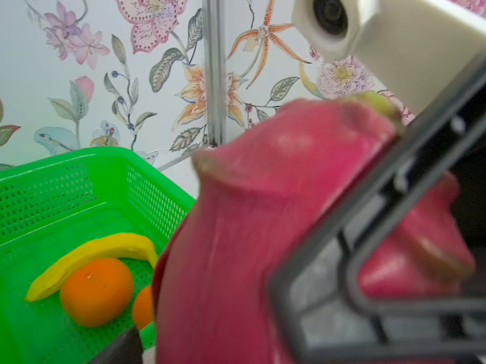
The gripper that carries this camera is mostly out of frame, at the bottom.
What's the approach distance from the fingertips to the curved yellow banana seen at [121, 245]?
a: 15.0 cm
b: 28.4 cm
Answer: b
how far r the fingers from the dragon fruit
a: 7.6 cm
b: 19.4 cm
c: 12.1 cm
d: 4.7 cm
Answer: d
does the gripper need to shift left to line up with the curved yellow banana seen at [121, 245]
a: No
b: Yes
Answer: b
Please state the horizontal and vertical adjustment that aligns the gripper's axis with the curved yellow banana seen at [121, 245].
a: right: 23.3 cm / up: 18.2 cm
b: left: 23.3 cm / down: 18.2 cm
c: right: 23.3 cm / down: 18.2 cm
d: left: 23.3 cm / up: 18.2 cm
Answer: b
